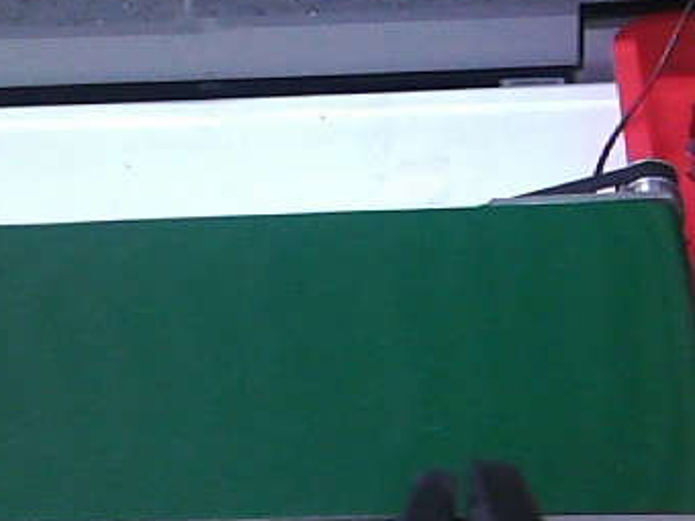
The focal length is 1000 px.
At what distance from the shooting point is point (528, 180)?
0.529 meters

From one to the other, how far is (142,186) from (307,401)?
0.262m

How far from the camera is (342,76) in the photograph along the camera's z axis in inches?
24.33

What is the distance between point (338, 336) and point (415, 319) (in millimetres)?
29

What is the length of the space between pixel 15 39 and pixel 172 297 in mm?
299

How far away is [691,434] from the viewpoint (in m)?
0.312

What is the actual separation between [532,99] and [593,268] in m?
0.233

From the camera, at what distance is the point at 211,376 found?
365 millimetres

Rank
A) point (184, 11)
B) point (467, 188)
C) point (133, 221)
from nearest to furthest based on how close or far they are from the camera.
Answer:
point (133, 221) < point (467, 188) < point (184, 11)

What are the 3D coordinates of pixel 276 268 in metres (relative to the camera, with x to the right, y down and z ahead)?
(-0.027, 0.003, 0.401)

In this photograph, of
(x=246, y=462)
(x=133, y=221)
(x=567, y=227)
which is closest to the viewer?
(x=246, y=462)

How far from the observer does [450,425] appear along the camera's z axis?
332mm

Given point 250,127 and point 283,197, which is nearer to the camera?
point 283,197

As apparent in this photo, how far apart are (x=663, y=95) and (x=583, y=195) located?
186mm

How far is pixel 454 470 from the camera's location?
0.319 metres

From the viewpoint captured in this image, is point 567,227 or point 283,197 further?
point 283,197

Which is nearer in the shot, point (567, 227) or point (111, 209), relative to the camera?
point (567, 227)

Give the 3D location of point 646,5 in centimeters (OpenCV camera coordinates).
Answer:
(16.6, -14.2, 54.9)

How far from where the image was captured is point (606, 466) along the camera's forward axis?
1.014 ft

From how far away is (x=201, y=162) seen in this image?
1.918 ft

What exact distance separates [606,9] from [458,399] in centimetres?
30.9

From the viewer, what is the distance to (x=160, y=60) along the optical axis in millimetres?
624

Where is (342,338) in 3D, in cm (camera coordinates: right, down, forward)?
(-0.2, 2.8, 36.8)
